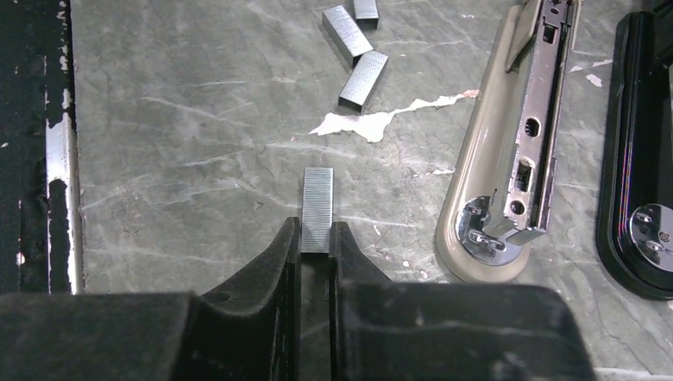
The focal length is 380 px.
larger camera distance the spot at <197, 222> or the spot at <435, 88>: the spot at <435, 88>
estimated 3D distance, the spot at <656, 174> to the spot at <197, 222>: 196 mm
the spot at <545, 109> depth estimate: 153 mm
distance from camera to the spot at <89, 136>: 165 mm
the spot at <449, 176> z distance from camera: 168 mm
